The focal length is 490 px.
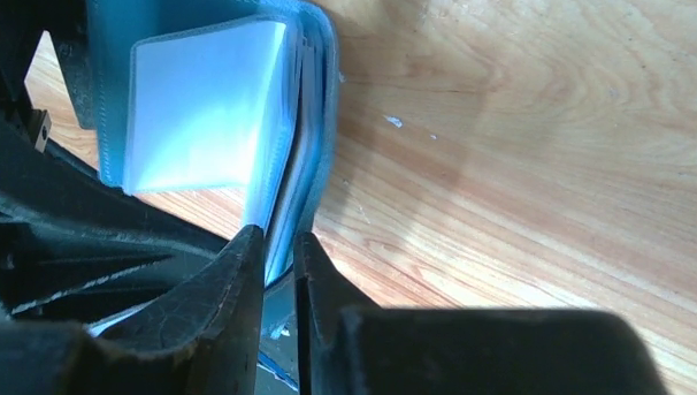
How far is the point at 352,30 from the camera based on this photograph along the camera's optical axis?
174mm

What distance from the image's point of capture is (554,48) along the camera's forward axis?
142 millimetres

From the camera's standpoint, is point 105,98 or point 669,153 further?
point 105,98

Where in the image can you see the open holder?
(114, 19)

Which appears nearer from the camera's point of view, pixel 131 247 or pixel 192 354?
pixel 192 354

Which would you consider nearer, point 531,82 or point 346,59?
point 531,82

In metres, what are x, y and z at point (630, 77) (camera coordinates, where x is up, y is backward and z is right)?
(0.032, -0.136, 0.074)

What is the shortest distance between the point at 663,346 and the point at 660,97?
0.084 meters

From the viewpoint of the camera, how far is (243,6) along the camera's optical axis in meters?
0.154

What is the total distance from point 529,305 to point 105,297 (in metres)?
0.151

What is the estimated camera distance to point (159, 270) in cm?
15.7

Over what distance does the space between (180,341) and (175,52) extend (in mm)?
120

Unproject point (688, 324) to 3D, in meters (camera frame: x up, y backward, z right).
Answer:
(-0.038, -0.162, 0.103)

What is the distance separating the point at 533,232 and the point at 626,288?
0.105ft

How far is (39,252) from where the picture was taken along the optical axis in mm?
139

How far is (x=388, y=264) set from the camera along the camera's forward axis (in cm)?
22.3

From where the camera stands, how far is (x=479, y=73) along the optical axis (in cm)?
15.7

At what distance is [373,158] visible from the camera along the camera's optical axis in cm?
19.8
